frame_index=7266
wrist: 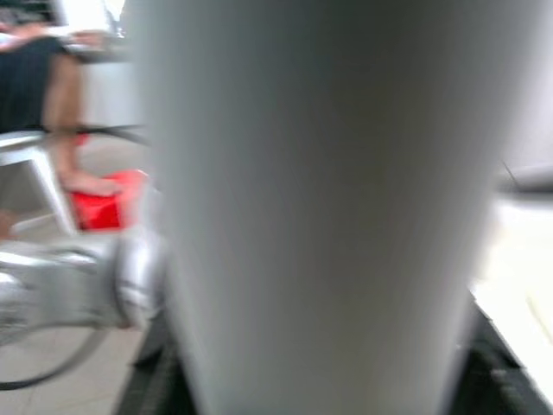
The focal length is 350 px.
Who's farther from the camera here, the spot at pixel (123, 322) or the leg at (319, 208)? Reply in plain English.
the spot at pixel (123, 322)
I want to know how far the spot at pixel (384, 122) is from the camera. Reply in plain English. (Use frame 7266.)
Around 42 mm.
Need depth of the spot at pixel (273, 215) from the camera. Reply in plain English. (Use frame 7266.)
Depth: 48 mm.
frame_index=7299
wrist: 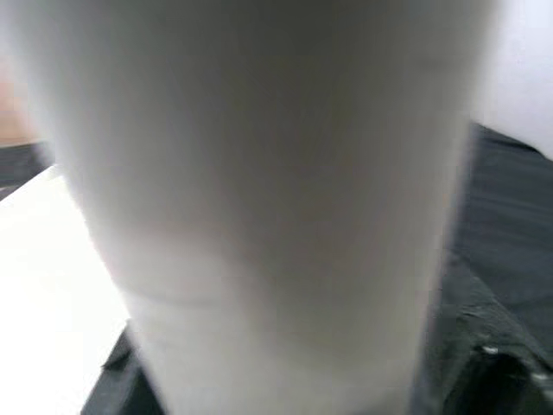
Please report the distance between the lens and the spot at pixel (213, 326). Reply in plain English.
58 mm from the camera.
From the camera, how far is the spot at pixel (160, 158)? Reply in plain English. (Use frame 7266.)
The camera is 53 mm from the spot at pixel (160, 158).
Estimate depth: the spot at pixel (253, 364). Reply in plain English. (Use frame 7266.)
Maybe 61 mm.
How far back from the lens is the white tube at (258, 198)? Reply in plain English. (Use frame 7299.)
That's 47 mm.
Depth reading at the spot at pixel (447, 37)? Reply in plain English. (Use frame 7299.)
Roughly 46 mm.
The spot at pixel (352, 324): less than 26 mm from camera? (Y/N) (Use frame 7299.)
N
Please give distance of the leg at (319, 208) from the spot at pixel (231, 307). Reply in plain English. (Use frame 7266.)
roughly 23 mm
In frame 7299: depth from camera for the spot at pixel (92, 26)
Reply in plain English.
Depth: 41 mm.
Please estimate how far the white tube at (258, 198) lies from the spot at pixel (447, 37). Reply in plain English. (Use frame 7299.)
Estimated: 33 mm.
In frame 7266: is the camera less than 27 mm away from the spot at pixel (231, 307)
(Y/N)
N
